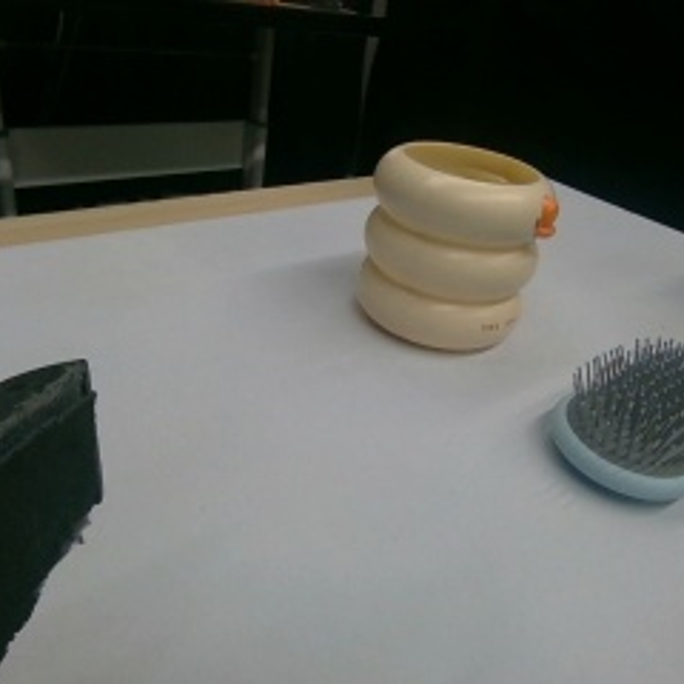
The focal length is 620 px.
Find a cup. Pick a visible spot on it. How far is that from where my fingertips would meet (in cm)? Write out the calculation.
Where the fingertips would meet: pixel (397, 383), depth ≈ 11.4 cm
Cup: pixel (454, 246), depth ≈ 32.4 cm
Ahead = object depth - fingertip depth = 32.4 - 11.4 = 21.0 cm
Right of the fingertips ≈ 4.8 cm
Down from the fingertips ≈ -5.7 cm
Total distance = √(ahead² + right² + down²) = √(21.0² + 4.8² + (-5.7)²) = 22.3 cm
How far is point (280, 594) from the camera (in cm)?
21.0
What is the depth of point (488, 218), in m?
0.313
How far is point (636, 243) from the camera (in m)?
0.590
